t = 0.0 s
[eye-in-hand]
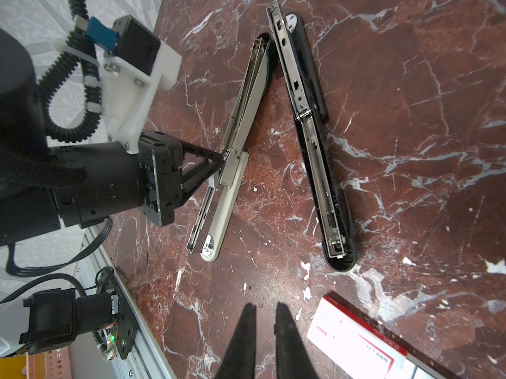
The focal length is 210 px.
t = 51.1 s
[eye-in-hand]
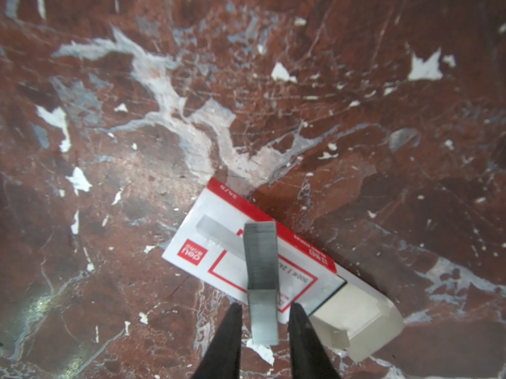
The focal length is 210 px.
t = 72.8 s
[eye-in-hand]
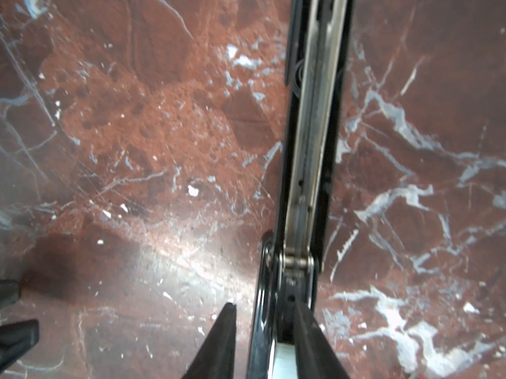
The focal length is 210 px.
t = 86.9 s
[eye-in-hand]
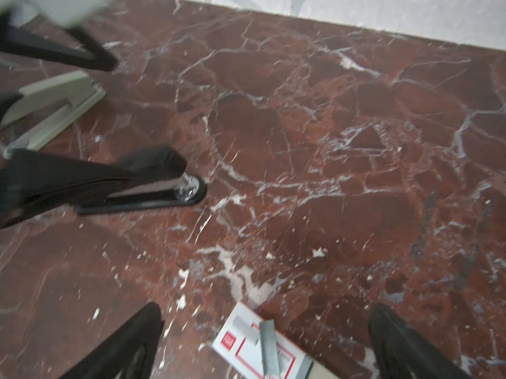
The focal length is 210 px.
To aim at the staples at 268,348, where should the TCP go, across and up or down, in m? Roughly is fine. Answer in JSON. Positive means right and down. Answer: {"right_m": 0.01, "down_m": 0.10}
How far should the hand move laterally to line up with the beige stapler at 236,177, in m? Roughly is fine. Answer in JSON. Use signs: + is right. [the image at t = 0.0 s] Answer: {"right_m": -0.03}
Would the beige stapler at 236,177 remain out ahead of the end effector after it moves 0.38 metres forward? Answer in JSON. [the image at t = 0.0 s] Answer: {"result": false}
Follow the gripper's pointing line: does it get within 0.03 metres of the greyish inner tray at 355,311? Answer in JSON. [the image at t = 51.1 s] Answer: {"result": false}
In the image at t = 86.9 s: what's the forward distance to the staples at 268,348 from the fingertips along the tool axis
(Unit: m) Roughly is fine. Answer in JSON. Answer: {"result_m": 0.04}
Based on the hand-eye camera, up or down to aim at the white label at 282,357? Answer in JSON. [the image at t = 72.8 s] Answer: {"result": "down"}
